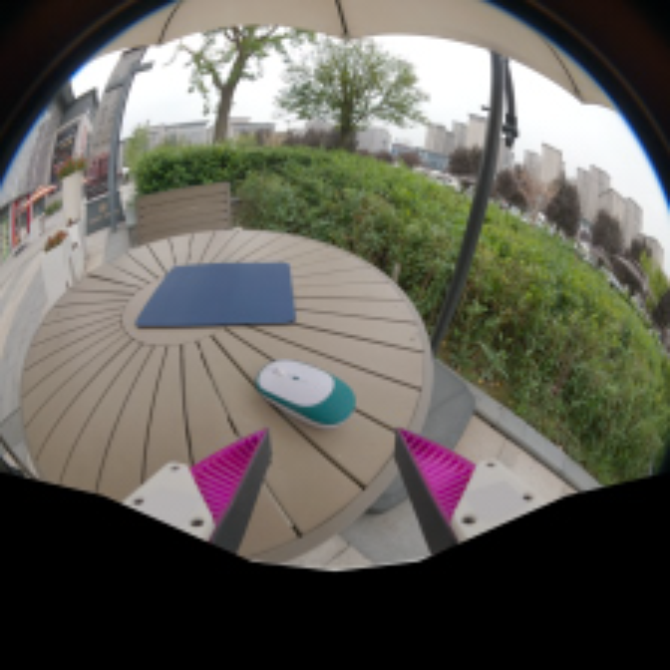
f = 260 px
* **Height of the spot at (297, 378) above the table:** 1.0 inches
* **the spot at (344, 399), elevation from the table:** 0.9 inches
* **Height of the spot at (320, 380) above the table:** 1.1 inches
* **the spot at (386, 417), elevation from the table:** 0.0 inches
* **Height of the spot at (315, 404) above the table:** 1.1 inches
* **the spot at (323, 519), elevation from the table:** 0.0 inches
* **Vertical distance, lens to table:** 8.8 inches
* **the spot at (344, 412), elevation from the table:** 0.8 inches
